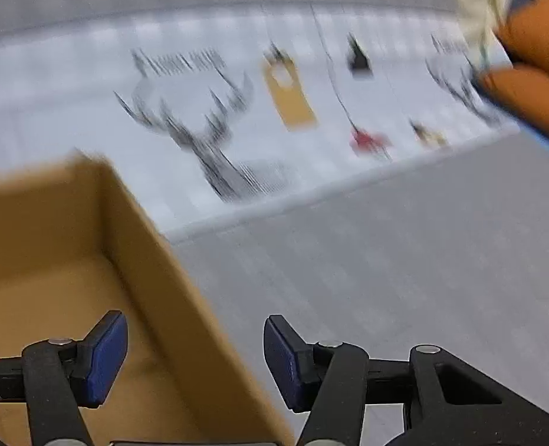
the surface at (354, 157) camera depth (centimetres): 62
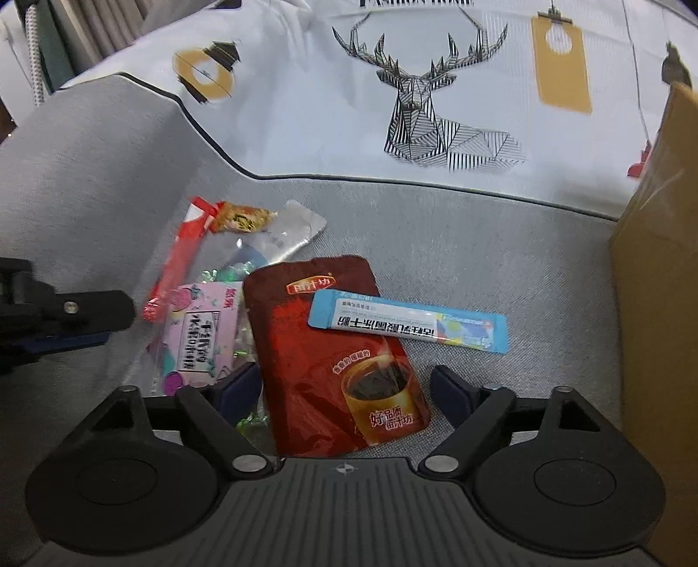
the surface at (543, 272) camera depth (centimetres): 18
